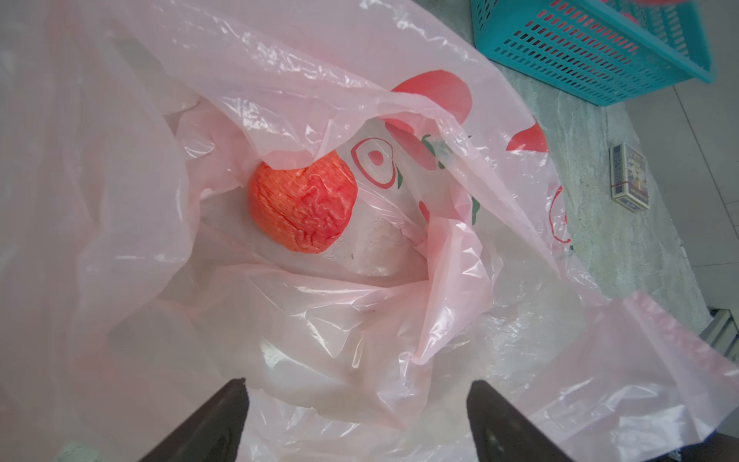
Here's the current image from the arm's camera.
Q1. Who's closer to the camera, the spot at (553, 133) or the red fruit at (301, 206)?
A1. The red fruit at (301, 206) is closer.

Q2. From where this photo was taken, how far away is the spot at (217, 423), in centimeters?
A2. Looks like 7.4cm.

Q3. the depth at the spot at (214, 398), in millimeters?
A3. Roughly 79mm.

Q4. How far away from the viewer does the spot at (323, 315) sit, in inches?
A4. It's roughly 8.0in from the lens.

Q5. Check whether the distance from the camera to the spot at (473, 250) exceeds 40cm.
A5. Nope.

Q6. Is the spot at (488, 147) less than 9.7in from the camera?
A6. Yep.

